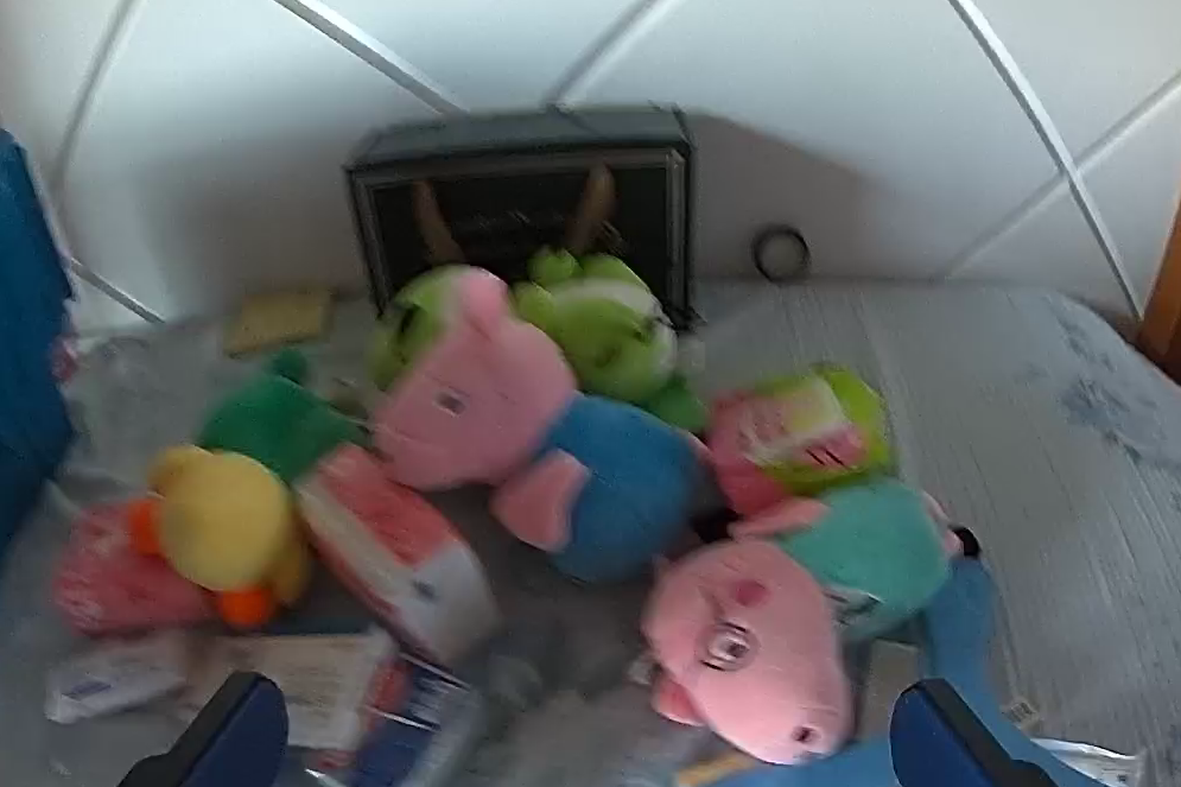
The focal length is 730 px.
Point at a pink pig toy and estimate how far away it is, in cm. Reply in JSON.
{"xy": [738, 623], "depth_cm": 33.3}
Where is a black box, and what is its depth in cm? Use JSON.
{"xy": [495, 190], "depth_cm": 54.1}
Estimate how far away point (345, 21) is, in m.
0.553
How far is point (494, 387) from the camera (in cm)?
38.8
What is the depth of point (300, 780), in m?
0.348
